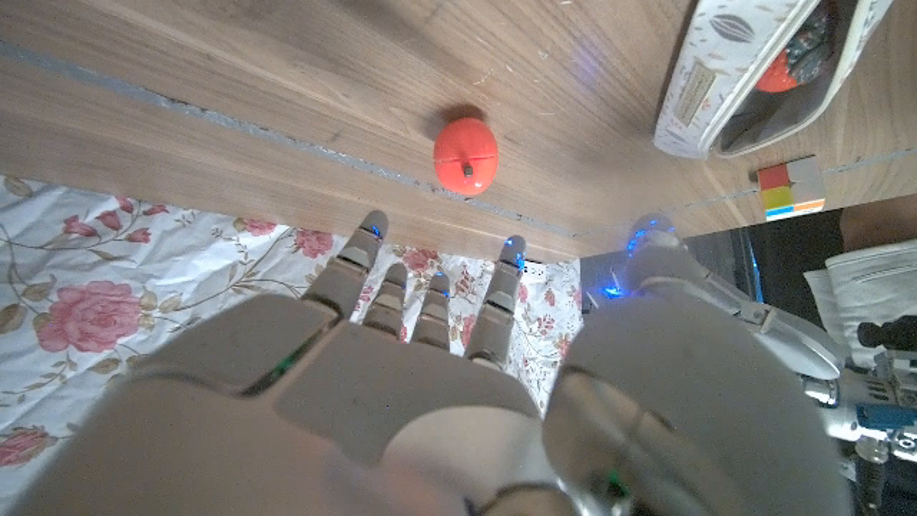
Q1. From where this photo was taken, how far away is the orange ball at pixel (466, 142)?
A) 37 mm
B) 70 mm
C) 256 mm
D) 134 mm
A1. C) 256 mm

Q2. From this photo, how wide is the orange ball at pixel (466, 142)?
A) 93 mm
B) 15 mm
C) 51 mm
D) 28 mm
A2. C) 51 mm

